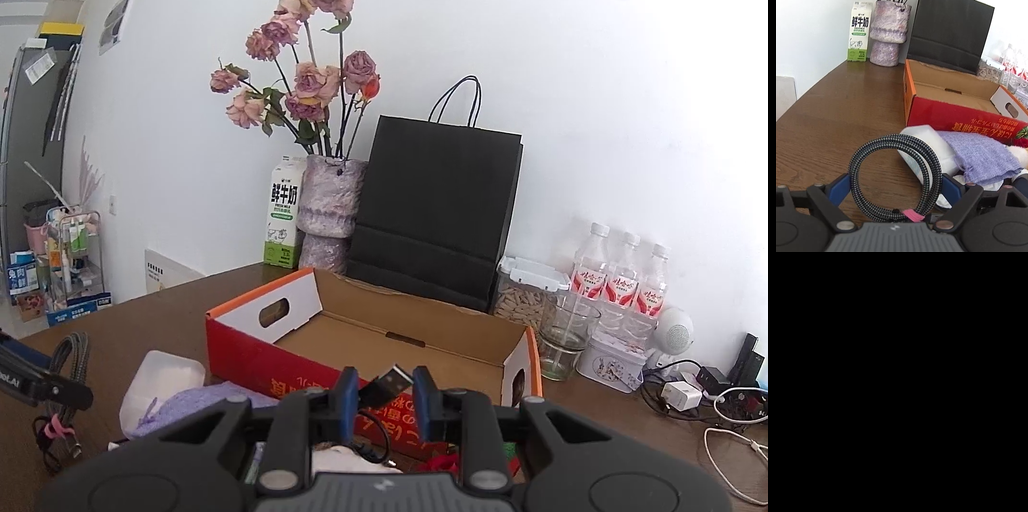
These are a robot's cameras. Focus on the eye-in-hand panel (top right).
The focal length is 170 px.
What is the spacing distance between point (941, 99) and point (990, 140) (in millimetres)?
228

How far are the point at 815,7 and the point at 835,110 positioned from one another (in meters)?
0.600

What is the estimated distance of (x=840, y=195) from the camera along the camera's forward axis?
4.49 inches

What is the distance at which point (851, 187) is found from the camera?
134 millimetres

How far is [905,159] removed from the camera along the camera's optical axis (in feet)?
0.757

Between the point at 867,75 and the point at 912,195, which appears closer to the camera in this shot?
the point at 912,195

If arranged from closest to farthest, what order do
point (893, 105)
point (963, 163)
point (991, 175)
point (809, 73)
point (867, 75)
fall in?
1. point (991, 175)
2. point (963, 163)
3. point (893, 105)
4. point (867, 75)
5. point (809, 73)

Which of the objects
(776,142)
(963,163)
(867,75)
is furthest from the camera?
(867,75)

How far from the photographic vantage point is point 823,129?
0.917 ft

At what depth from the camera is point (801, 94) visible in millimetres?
821

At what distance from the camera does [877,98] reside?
15.69 inches

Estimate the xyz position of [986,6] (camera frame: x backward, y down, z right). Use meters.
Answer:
(-0.416, -0.410, 0.289)

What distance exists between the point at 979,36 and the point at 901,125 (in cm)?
44.0

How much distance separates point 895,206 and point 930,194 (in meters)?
0.084

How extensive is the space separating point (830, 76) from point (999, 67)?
23.14 inches

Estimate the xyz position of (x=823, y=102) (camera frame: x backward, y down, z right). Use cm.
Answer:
(-34.8, -5.4, -17.6)

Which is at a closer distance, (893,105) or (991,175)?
(991,175)

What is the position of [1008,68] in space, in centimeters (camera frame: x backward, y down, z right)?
(-58.1, -24.6, 44.5)

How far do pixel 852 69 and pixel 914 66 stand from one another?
0.210 metres

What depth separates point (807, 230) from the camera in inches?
1.87

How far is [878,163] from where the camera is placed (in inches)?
9.65

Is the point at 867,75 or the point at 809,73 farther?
the point at 809,73

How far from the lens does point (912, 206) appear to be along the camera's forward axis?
0.199 meters
